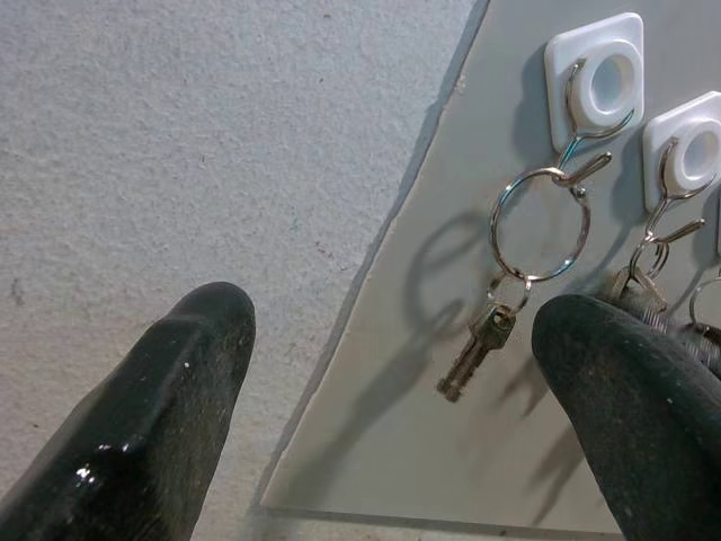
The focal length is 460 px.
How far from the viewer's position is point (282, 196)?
5.88 inches

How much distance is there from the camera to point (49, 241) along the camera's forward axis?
133 mm

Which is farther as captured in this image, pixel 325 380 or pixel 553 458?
pixel 553 458

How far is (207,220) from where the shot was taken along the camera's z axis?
0.145 m

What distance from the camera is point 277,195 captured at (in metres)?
0.149

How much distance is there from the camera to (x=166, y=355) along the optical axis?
69 millimetres

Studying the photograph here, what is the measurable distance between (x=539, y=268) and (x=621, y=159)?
0.053m

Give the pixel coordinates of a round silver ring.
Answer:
[539, 227]

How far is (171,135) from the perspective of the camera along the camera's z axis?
5.25 inches

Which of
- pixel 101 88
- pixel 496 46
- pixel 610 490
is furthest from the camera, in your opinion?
pixel 496 46

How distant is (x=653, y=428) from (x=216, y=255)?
125 mm

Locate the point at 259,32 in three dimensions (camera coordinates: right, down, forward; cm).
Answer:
(-2.9, -6.8, 13.2)

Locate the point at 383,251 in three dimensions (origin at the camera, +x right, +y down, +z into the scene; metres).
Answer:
(0.008, -0.006, 0.167)

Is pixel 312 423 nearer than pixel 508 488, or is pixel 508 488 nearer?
pixel 312 423

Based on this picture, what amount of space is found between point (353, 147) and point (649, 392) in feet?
0.366

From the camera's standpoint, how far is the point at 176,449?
0.205 ft

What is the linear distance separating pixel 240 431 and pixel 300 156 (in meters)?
0.105

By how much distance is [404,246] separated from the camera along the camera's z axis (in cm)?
16.8
